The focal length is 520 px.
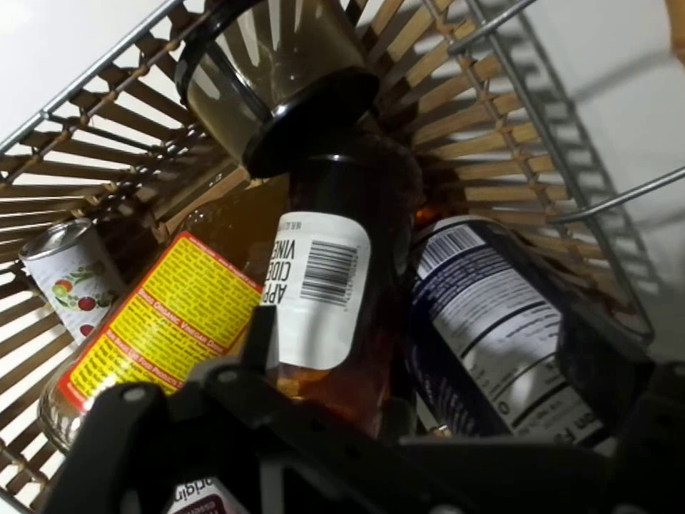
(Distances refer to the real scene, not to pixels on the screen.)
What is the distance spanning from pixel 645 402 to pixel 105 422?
10.2 centimetres

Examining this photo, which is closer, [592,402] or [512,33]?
[592,402]

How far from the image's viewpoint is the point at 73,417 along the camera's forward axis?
233 mm

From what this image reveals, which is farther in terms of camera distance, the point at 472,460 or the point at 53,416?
the point at 53,416

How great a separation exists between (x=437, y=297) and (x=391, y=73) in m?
0.118

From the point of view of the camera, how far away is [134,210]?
31.3 centimetres

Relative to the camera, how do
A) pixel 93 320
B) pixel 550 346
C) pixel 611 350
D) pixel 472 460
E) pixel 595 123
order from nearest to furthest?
pixel 472 460, pixel 611 350, pixel 550 346, pixel 93 320, pixel 595 123

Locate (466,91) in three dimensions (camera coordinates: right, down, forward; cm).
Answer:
(5.8, -7.7, 24.7)

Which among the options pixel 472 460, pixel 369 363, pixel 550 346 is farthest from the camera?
pixel 369 363

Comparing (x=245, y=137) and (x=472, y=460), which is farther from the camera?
(x=245, y=137)

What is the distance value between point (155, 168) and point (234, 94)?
110 millimetres

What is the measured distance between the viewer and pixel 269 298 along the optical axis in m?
0.218

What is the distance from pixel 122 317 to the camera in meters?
0.248

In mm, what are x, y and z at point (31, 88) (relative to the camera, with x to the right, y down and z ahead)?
(-178, -97, 294)

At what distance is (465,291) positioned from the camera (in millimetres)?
229

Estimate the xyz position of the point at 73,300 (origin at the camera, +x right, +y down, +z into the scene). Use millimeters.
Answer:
(-146, 23, 278)

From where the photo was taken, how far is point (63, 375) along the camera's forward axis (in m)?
0.244

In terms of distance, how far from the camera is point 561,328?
16.1cm

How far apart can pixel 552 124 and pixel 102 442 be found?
313 millimetres

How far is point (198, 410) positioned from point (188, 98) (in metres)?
0.165

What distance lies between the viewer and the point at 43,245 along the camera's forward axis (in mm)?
275

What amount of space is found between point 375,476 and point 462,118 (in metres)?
0.209

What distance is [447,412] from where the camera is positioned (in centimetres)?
22.1
